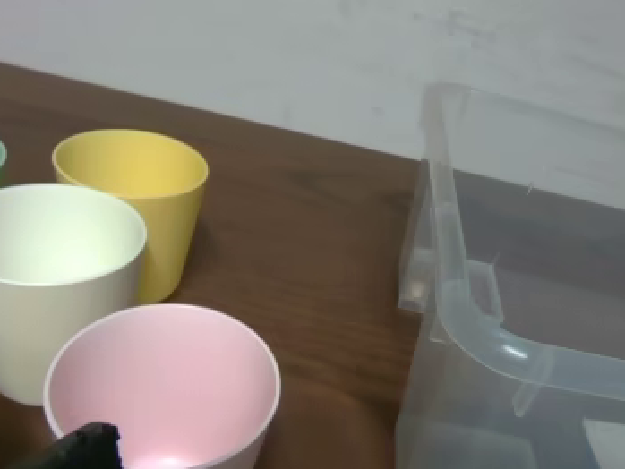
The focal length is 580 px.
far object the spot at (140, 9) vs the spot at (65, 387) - The spot at (140, 9).
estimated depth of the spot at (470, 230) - 43.7 centimeters.
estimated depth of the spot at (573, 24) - 51.9 centimeters.
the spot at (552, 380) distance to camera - 17.1 centimeters.
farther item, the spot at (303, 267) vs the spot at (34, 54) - The spot at (34, 54).
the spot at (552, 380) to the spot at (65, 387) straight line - 16.2 centimeters.
